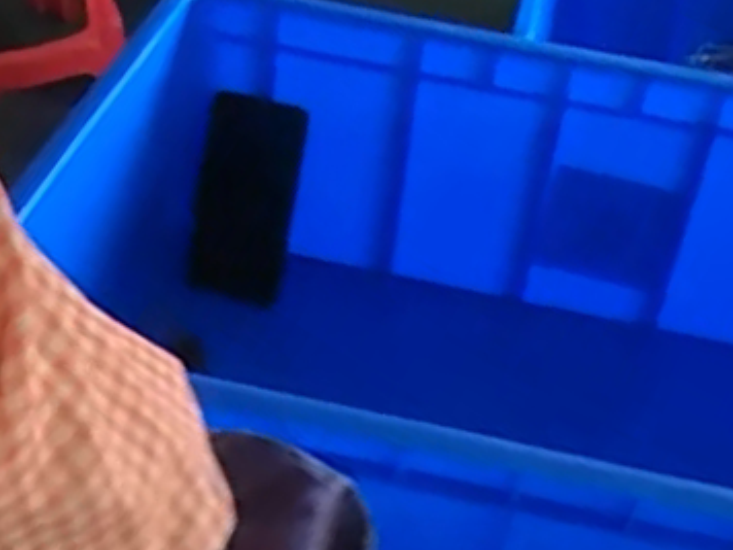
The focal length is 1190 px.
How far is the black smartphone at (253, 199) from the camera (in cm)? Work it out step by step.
Edges: (262, 96), (228, 298)
True size parallel to the image plane ≈ 16.7 cm
Size in pixels = √((262 - 228)² + (298 - 96)²) = 205 px
Distance from the camera = focal length · true size / size in pixels = 1190 · 16.7 / 205 = 96.9 cm
